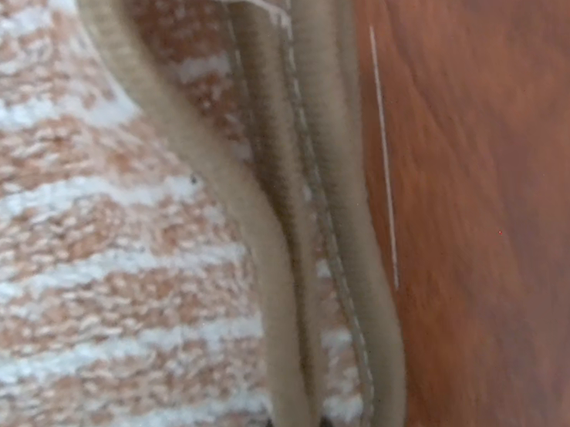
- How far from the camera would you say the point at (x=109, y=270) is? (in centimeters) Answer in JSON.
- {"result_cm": 9.0}
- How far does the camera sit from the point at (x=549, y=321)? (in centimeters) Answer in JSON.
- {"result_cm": 9.9}
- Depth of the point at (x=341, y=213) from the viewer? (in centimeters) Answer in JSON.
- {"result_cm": 9.0}
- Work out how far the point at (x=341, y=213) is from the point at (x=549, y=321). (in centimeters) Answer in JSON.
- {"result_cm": 4.6}
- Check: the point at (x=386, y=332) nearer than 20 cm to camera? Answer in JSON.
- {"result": true}
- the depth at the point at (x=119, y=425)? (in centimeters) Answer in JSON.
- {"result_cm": 9.8}
